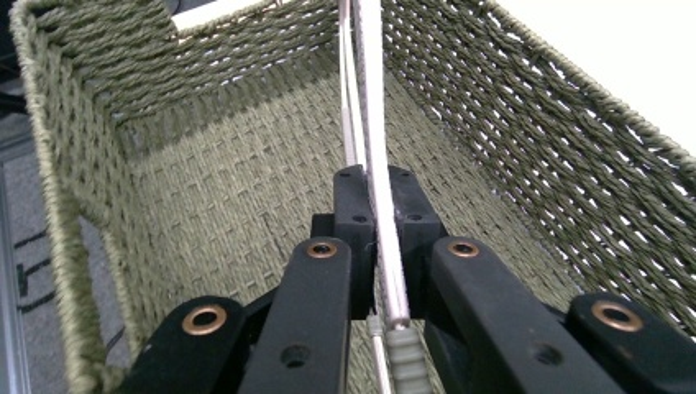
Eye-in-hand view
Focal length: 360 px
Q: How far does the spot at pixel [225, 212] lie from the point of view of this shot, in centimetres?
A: Approximately 27.4 cm.
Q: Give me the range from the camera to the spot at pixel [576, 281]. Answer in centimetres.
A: It's roughly 24.5 cm from the lens.
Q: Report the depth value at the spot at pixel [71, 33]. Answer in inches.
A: Depth: 9.4 in.
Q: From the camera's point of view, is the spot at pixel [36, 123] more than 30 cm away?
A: no
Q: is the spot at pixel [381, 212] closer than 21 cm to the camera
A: yes
